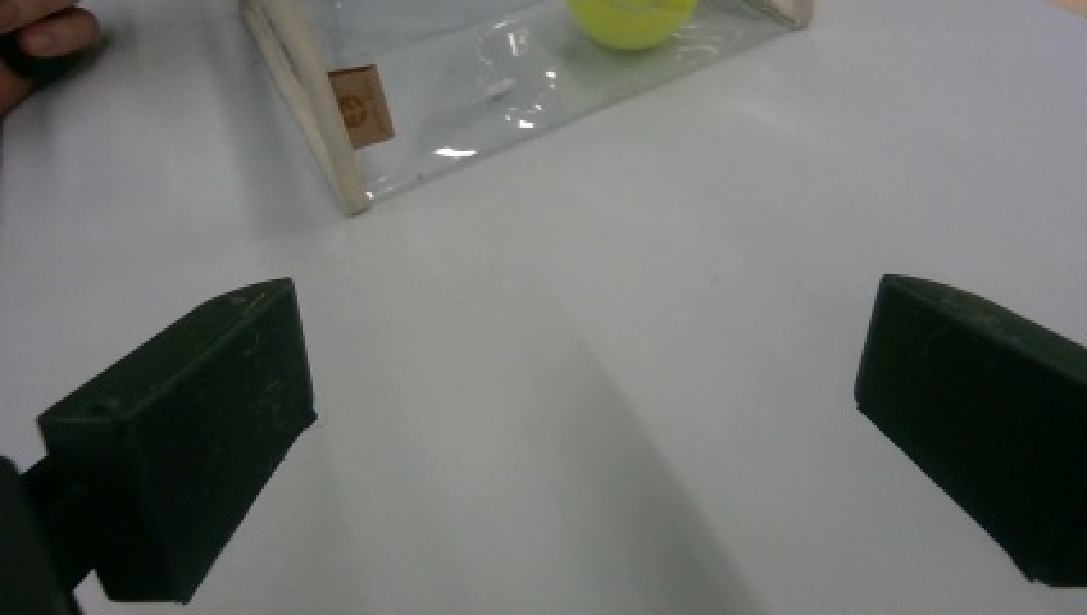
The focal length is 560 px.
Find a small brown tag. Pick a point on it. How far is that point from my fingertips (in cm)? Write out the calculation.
Where the fingertips would meet: at (586, 350), depth ≈ 11.2 cm
Small brown tag: at (357, 83), depth ≈ 19.8 cm
Ahead = object depth - fingertip depth = 19.8 - 11.2 = 8.6 cm
Right of the fingertips ≈ -7.5 cm
Down from the fingertips ≈ -8.9 cm
Total distance = √(ahead² + right² + down²) = √(8.6² + (-7.5)² + (-8.9)²) = 14.5 cm
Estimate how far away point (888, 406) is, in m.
0.080
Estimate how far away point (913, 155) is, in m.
0.226
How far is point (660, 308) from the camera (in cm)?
19.5
